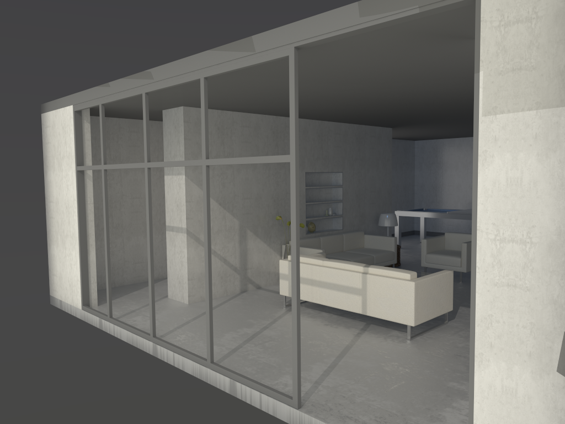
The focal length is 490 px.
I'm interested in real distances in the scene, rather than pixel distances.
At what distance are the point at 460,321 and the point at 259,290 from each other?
110 inches

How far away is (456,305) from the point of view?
605 cm

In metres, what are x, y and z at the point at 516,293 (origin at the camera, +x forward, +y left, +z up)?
(2.29, -1.10, -0.38)

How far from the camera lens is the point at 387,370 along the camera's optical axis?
408 cm

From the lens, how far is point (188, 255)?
245 inches

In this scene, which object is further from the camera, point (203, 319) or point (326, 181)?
point (326, 181)

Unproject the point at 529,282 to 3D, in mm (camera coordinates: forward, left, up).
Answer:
(2248, -1135, -323)

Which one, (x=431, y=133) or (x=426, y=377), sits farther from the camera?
(x=431, y=133)

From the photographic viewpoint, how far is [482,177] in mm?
2374

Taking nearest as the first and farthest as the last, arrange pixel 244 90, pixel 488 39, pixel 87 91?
pixel 488 39
pixel 244 90
pixel 87 91

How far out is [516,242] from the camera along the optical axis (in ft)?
7.48

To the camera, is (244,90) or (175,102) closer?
(244,90)

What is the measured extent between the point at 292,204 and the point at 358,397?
1.51 meters

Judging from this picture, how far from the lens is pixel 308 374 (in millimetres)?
4018

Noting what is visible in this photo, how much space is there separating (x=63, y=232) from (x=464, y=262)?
565cm

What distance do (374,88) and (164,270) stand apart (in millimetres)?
4599

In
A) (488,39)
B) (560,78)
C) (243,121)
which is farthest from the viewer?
(243,121)

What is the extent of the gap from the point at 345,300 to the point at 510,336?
10.0 ft

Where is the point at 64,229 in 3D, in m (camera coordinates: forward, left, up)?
(6.31, 2.81, -0.22)

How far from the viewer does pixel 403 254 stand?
32.7 ft

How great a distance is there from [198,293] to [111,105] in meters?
2.59

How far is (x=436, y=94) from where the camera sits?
5417mm

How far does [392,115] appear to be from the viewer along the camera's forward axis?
7313 millimetres
